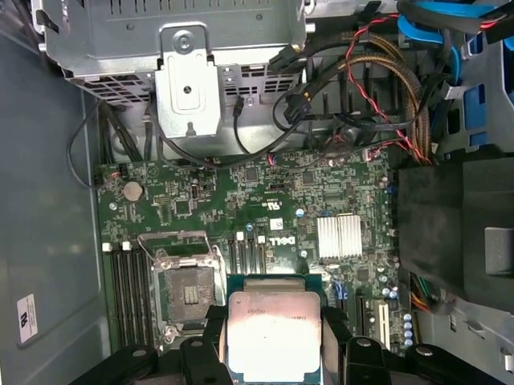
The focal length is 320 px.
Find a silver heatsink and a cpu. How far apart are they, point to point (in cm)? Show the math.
Silver heatsink: pixel (339, 236), depth: about 32.6 cm
Cpu: pixel (273, 330), depth: about 14.1 cm
Offset in the image plane: about 7.9 cm
Depth offset = 32.6 - 14.1 = 18.5 cm
Distance = sqrt(offset in the image plane^2 + depth offset^2) = sqrt(7.9^2 + 18.5^2) = 20.1 cm
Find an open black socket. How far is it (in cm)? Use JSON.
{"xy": [186, 284], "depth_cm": 33.2}
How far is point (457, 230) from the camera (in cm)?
22.0
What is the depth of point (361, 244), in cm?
32.3
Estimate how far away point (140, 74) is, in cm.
25.4
